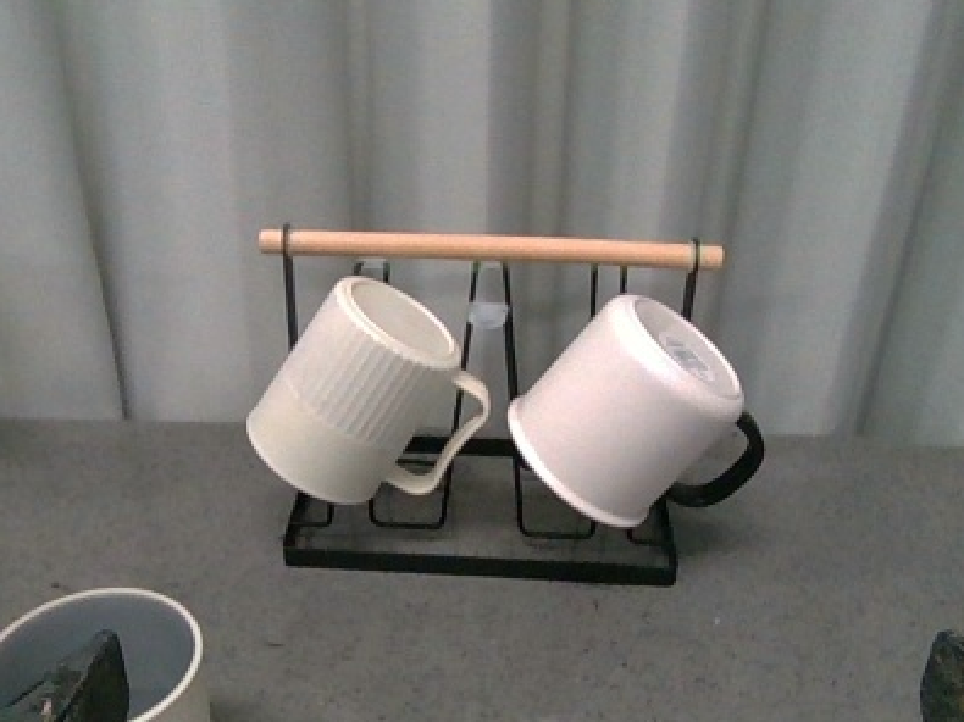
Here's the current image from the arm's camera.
Ignoring sideways offset, the cup near <372, 362> is ahead of the fingertips along the gripper's axis by 35.6 centimeters.
The horizontal offset in the image from the tool tip to the cup near <372, 362> is 3.6 centimeters to the left.
